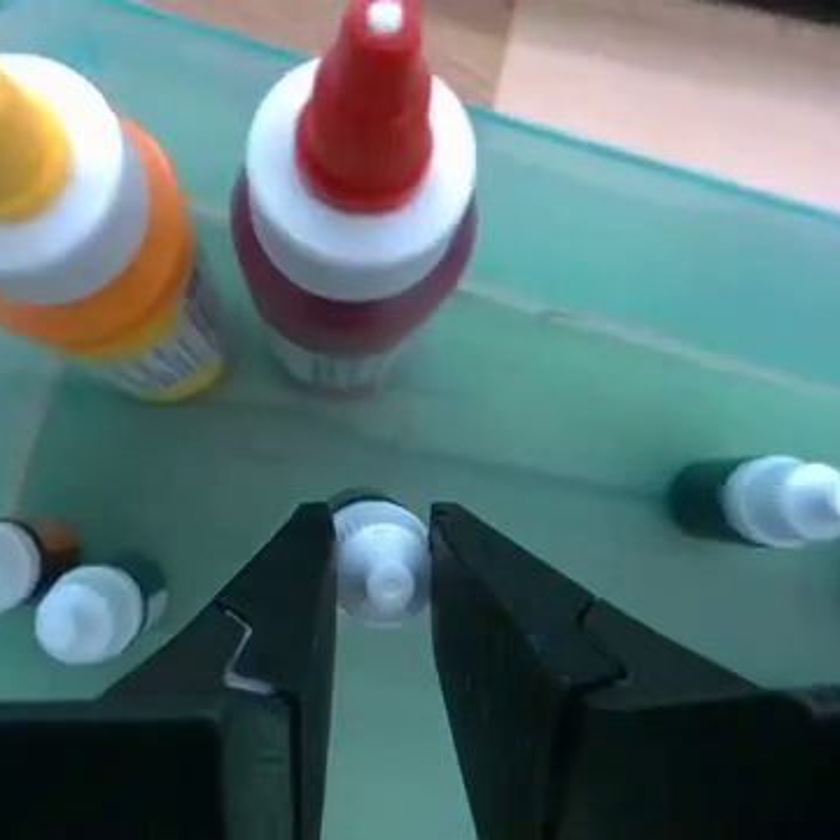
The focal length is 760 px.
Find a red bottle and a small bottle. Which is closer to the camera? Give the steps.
Red bottle: at (355, 218), depth ≈ 8.7 cm
Small bottle: at (775, 502), depth ≈ 14.0 cm
Depths: 8.7 < 14.0
Closer to the camera: red bottle
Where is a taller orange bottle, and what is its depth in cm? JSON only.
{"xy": [38, 190], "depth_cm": 8.4}
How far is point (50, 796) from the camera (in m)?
0.036
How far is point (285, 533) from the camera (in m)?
0.094
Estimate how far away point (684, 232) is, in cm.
18.7
